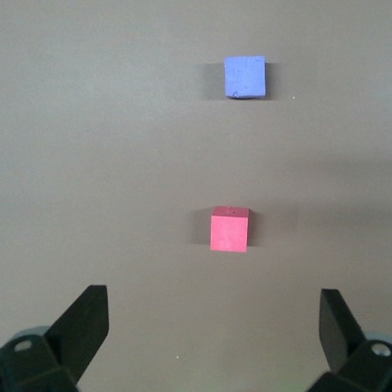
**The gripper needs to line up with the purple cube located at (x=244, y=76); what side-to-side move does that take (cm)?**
2.1 centimetres to the right

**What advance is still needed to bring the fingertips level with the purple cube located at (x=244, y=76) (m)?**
0.397 metres

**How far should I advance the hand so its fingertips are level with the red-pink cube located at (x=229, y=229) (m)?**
0.420 metres

